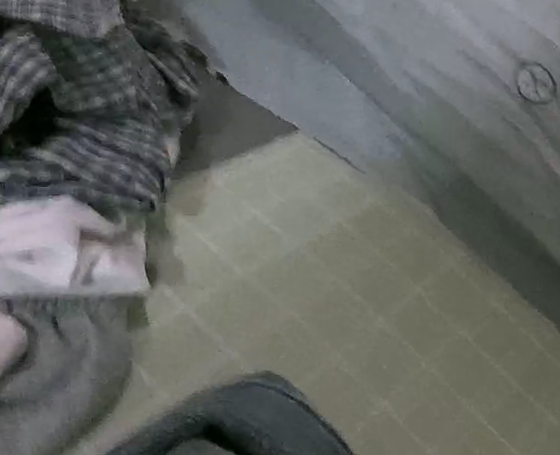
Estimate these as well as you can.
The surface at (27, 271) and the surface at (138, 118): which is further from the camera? The surface at (138, 118)
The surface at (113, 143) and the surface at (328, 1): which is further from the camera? The surface at (328, 1)
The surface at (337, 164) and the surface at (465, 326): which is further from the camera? The surface at (337, 164)
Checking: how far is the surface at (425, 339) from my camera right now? 13.8 inches
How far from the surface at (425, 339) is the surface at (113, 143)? 9.4 inches
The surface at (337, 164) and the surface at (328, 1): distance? 5.7 inches
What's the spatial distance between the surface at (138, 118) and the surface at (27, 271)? 6.5 inches
